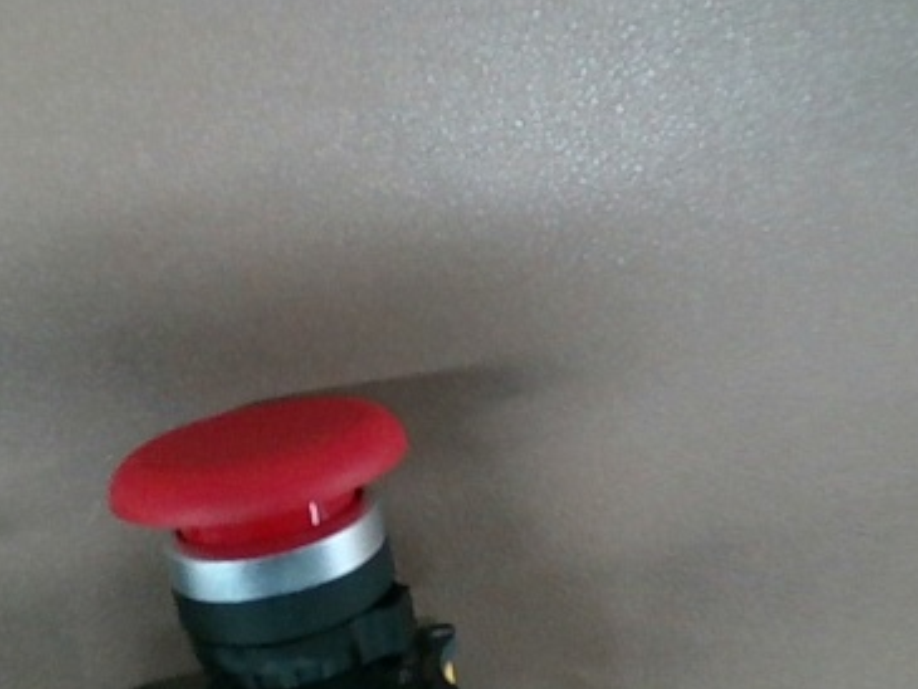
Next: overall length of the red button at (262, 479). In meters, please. 0.037 m
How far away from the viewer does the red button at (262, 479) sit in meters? 0.123 m
